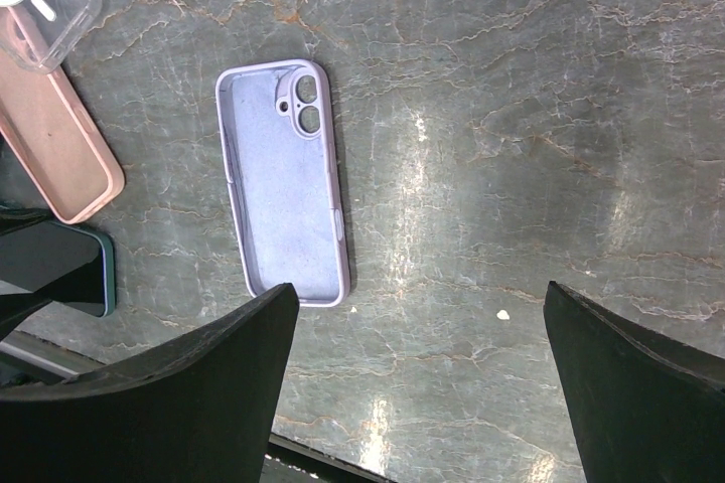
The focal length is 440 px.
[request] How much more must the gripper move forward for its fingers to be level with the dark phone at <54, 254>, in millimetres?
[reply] 136mm.
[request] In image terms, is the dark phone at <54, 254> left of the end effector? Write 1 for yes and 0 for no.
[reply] 1
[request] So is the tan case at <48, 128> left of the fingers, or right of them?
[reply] The answer is left.
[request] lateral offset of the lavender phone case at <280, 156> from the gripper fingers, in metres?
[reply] About 0.089m to the left.
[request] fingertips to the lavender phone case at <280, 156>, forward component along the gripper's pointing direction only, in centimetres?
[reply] Still 13.8cm.
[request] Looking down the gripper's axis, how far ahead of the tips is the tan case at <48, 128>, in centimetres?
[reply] I'd say 19.8cm.
